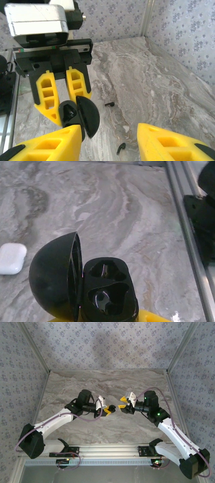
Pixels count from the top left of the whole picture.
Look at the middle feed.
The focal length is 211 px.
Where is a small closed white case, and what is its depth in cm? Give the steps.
Position in the image: (9, 258)
Opposite edges: (4, 275), (15, 243)
Apparent size = sqrt((15 - 4)^2 + (275 - 243)^2) = 34 px
Actual size: about 5.7 cm
Distance from the camera = focal length * actual size / apparent size = 211 * 5.7 / 34 = 35.4 cm
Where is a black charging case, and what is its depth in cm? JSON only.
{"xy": [106, 301], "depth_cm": 7.8}
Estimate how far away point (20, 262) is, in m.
0.342
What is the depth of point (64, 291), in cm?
6.4
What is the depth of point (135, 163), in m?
0.641
